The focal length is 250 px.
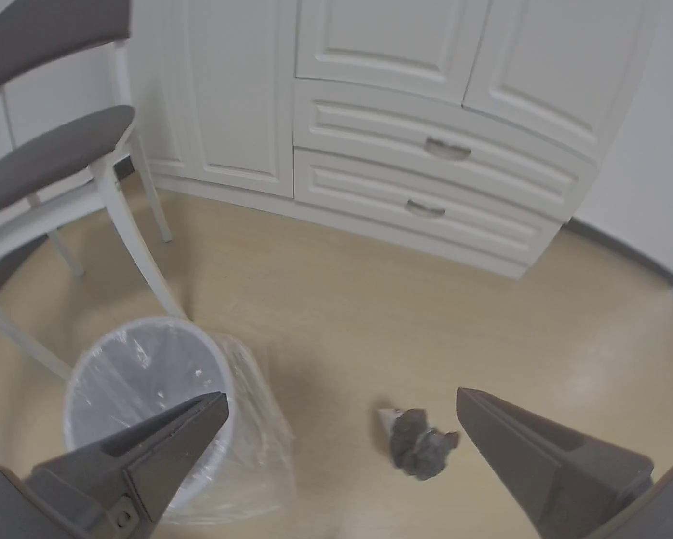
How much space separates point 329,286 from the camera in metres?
0.657

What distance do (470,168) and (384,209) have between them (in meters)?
0.265

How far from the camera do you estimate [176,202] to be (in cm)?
87.4

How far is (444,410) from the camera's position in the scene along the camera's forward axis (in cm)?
45.2

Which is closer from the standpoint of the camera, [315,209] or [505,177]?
[505,177]

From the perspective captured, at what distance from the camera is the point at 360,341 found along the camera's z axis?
553 millimetres

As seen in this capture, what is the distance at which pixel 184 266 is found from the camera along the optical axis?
2.148 ft

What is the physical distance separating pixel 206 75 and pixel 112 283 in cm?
65.3

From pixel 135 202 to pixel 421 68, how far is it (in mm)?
1118

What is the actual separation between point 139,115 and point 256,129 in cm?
51.4

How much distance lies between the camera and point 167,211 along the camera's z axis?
2.723 feet

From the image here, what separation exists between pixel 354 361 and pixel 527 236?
60.1 cm

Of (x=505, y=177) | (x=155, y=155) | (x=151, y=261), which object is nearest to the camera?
(x=151, y=261)

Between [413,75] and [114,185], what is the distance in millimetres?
591

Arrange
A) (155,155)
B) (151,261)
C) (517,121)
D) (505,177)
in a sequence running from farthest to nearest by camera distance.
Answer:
(155,155)
(505,177)
(517,121)
(151,261)

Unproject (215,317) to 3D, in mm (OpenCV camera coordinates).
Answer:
(-290, 115, 558)

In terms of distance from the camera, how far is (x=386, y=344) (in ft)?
1.815

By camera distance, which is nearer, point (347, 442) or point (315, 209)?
point (347, 442)

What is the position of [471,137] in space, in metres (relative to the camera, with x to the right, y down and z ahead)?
(0.311, -0.305, 0.492)

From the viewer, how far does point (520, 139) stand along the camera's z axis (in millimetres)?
454

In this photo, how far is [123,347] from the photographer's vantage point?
0.258 metres

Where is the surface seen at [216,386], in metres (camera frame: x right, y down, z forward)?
(-0.138, 0.133, 0.253)

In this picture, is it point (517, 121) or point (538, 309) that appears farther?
point (538, 309)
